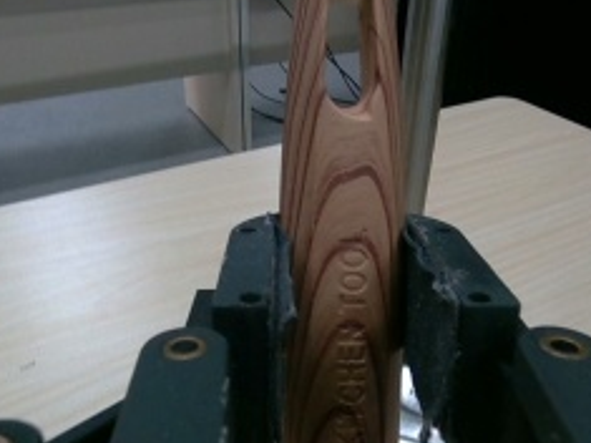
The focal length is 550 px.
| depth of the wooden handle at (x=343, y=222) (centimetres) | 9.6 |
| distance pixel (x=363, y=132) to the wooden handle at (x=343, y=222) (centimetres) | 1.6 |
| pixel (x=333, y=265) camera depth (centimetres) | 9.6 |
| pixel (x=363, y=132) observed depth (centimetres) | 9.6 |
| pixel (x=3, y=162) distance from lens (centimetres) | 210.5 |
